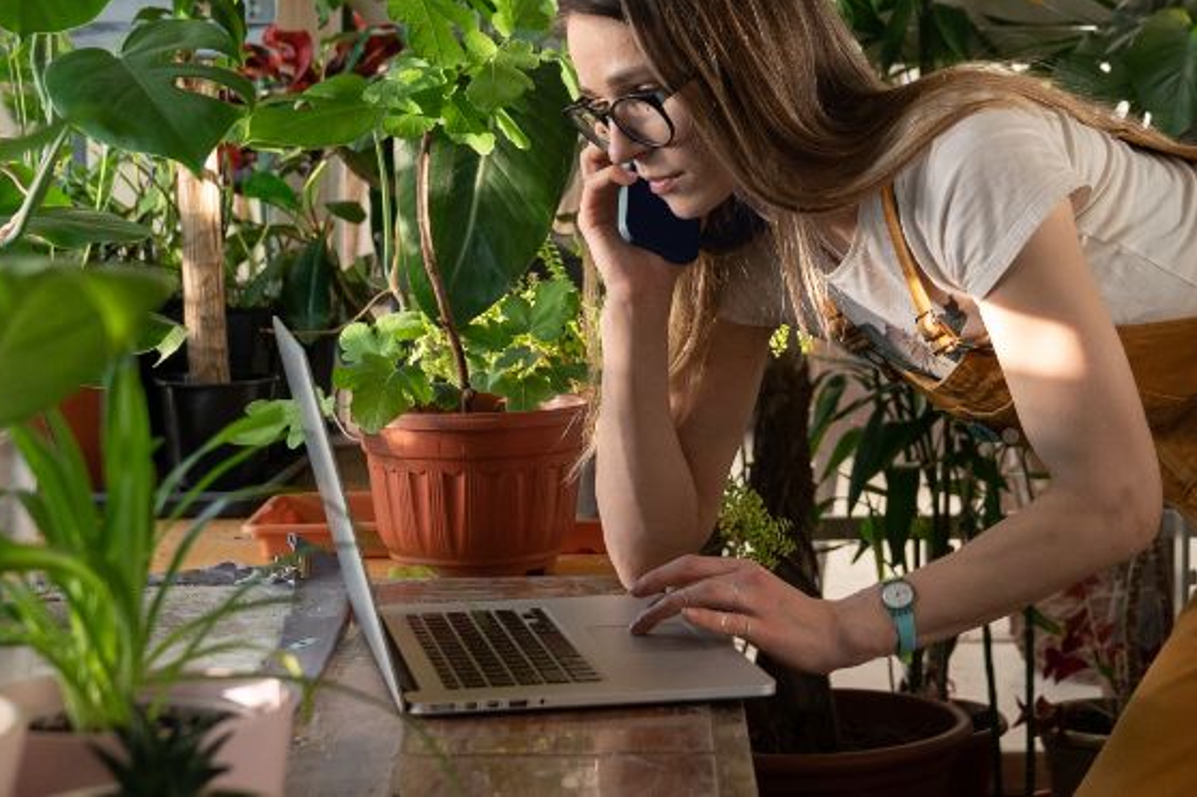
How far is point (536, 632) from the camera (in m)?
1.475
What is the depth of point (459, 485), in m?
1.991
